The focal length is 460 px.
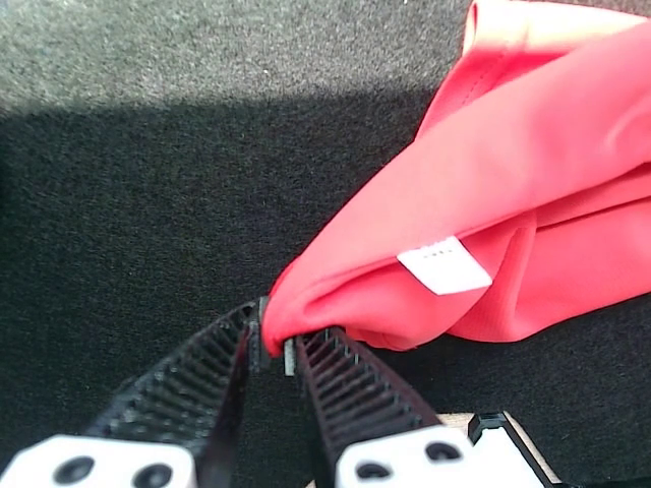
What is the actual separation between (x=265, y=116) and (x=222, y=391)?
0.11m

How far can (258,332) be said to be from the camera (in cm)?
12.5

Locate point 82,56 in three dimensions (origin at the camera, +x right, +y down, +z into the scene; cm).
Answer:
(-8.6, -6.7, 17.2)

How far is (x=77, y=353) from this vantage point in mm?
215

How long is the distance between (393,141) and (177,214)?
0.09 meters

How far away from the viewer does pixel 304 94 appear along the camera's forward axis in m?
0.17

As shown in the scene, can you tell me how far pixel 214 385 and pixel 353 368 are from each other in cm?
3.0

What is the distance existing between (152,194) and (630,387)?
0.24 m

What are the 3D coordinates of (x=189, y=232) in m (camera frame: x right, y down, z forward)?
(-0.052, -0.002, 0.194)

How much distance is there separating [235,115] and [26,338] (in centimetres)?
14.3

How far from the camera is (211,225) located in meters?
0.19

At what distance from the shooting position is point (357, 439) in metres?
0.08

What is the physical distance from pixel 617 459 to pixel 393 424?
222 millimetres

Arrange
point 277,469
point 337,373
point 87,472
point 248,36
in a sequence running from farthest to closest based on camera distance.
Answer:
point 277,469, point 248,36, point 337,373, point 87,472

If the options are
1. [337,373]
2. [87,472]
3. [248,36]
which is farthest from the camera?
[248,36]

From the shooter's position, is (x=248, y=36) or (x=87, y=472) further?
(x=248, y=36)

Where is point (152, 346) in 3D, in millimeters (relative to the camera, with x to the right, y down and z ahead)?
(-74, 50, 212)

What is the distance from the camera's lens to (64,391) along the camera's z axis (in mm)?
223

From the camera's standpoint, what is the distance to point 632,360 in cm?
21.5

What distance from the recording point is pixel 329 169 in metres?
0.18

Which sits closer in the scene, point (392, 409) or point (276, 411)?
point (392, 409)

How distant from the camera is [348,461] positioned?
0.07 m
